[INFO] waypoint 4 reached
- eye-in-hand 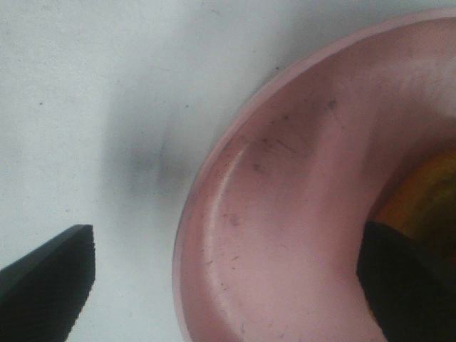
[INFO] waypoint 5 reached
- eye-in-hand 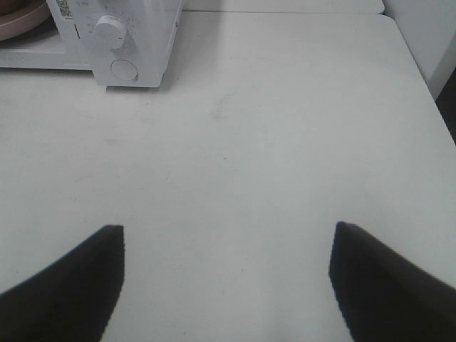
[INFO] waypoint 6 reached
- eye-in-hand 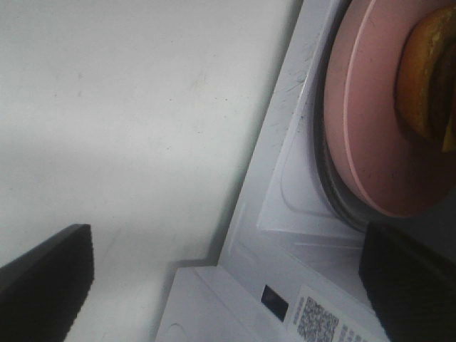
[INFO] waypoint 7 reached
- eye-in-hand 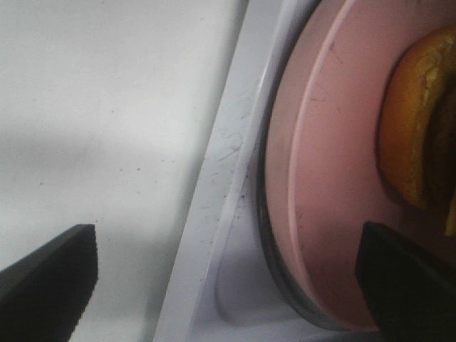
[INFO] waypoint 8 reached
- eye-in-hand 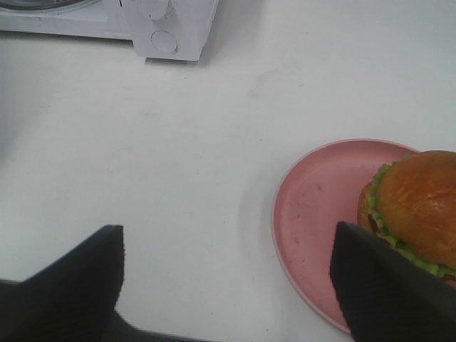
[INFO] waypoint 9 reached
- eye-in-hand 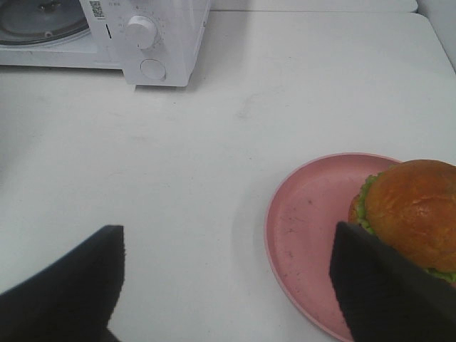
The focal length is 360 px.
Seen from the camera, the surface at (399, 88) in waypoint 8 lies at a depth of 19 inches.
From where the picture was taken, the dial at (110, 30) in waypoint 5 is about 17 inches away.
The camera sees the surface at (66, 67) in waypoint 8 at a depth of 21 inches.
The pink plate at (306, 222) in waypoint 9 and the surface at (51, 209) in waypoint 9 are 11 inches apart.
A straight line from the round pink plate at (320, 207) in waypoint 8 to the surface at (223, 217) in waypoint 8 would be 4 inches long.
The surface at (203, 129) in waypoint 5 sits 19 inches from the camera.
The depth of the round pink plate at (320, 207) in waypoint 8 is 15 inches.
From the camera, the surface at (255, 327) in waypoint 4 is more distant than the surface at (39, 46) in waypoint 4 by 2 inches.
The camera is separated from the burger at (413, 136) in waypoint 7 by 8 inches.
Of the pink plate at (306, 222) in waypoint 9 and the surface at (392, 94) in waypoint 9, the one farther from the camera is the surface at (392, 94) in waypoint 9.
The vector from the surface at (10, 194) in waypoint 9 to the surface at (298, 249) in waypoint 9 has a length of 14 inches.
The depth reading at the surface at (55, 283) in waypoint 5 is 3 inches.
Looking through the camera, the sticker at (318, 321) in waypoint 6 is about 6 inches away.
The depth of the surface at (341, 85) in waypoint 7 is 7 inches.
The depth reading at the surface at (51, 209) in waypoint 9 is 16 inches.
